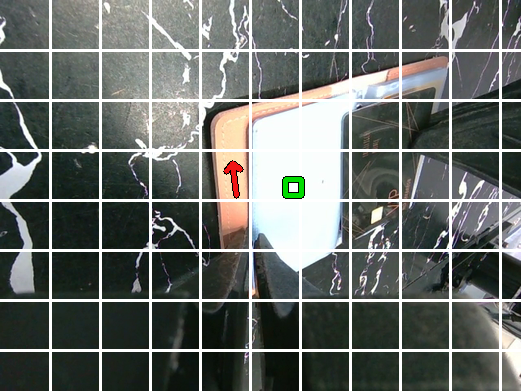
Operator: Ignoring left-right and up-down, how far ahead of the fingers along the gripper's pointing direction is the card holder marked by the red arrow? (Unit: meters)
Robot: 0.009 metres.
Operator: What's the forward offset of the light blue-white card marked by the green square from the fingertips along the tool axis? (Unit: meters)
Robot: 0.018 metres.
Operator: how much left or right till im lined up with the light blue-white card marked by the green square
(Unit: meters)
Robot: Right 0.020 metres.
